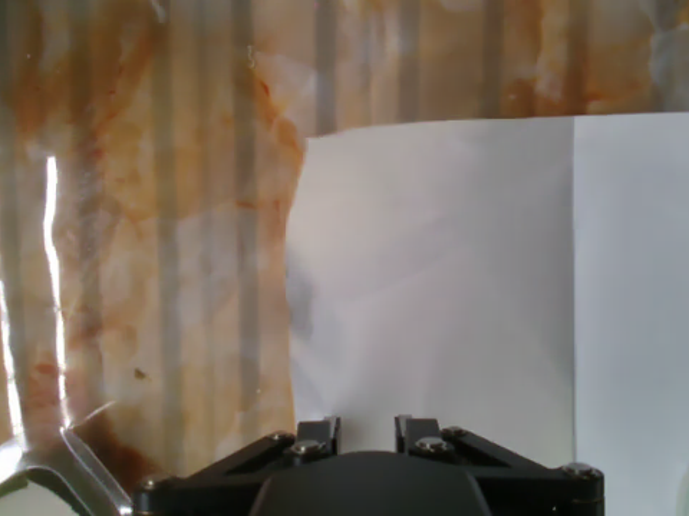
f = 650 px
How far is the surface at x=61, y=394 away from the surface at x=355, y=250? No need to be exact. approx. 17 cm
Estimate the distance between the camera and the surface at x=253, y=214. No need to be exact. approx. 32 cm
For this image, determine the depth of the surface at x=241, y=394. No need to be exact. approx. 34 cm
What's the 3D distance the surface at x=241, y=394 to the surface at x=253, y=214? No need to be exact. approx. 9 cm
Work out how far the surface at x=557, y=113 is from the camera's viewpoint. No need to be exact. approx. 30 cm
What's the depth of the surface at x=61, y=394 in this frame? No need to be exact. approx. 34 cm
